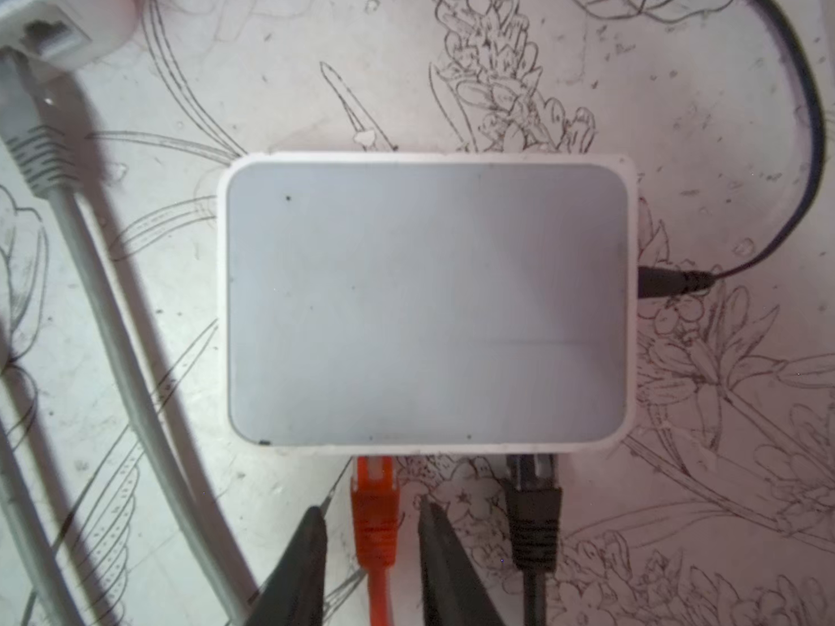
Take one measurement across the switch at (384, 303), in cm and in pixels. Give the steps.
Actual size ≈ 10.5 cm
Opposite edges: (219, 303), (636, 303)
Apparent size = 636 - 219 = 417 px
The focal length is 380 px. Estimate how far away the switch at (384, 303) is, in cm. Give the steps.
Depth = focal length · actual size / apparent size = 380 · 10.5 / 417 = 9.6 cm
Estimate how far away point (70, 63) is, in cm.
11.1
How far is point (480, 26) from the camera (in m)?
0.115
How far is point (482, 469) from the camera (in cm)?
11.8
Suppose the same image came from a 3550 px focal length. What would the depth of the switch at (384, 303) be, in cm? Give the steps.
Depth = focal length · actual size / apparent size = 3550 · 10.5 / 417 = 89.4 cm
